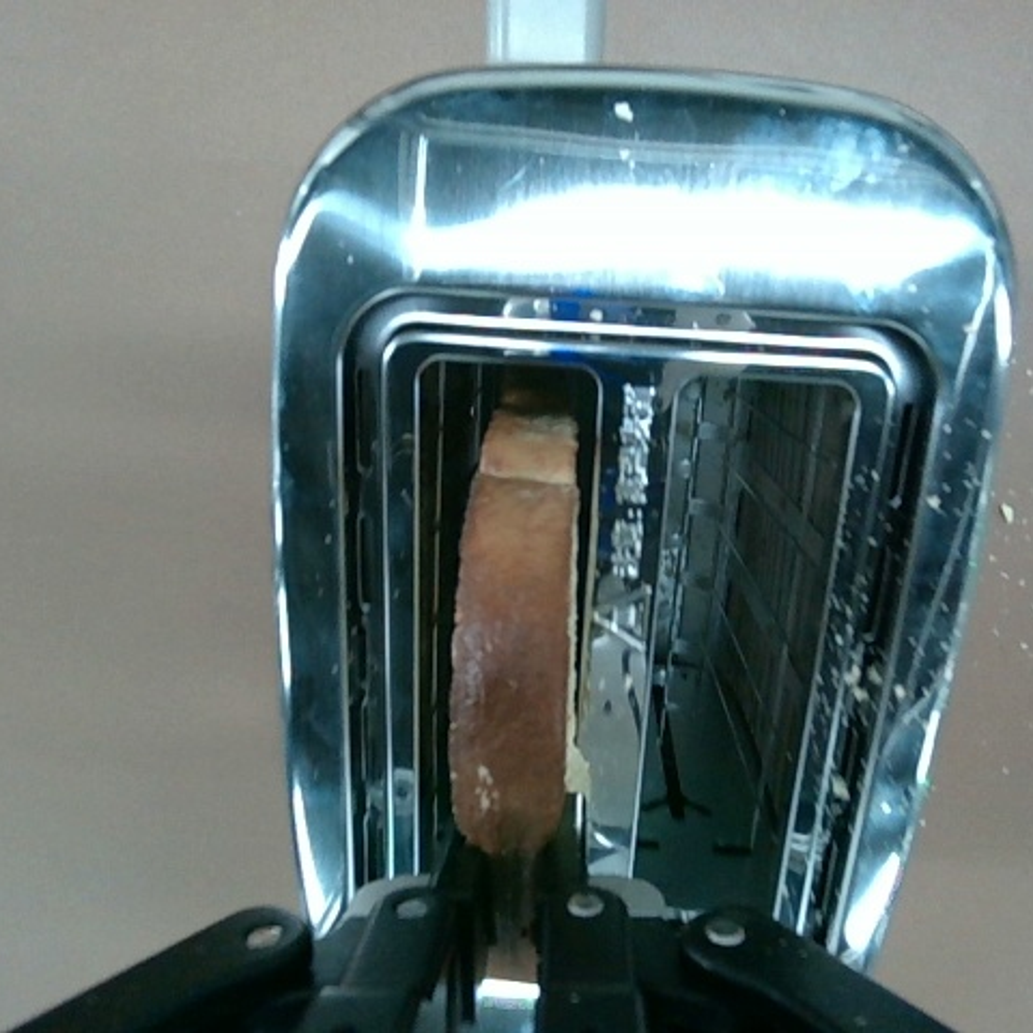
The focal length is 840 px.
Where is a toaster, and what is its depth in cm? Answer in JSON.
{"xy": [752, 274], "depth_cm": 15.5}
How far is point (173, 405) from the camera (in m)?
0.351
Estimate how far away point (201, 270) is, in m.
0.335
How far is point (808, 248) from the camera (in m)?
0.154
